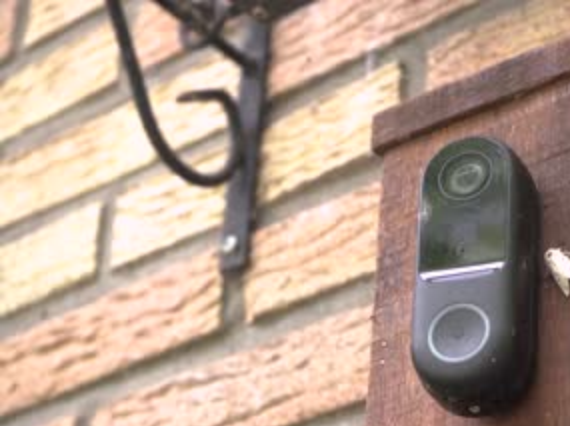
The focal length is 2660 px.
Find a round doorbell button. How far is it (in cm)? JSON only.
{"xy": [459, 333], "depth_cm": 119.5}
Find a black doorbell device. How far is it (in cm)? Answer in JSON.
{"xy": [477, 279], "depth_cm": 120.2}
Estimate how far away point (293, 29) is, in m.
1.613
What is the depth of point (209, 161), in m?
1.615
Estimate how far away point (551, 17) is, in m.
1.454
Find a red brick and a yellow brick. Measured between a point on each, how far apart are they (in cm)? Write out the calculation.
Red brick: at (233, 401), depth ≈ 150.7 cm
Yellow brick: at (279, 177), depth ≈ 156.1 cm
Offset across the image ≈ 13.1 cm
Depth offset = 156.1 - 150.7 = 5.4 cm
Total distance = √(offset across the image² + depth offset²) = √(13.1² + 5.4²) = 14.2 cm
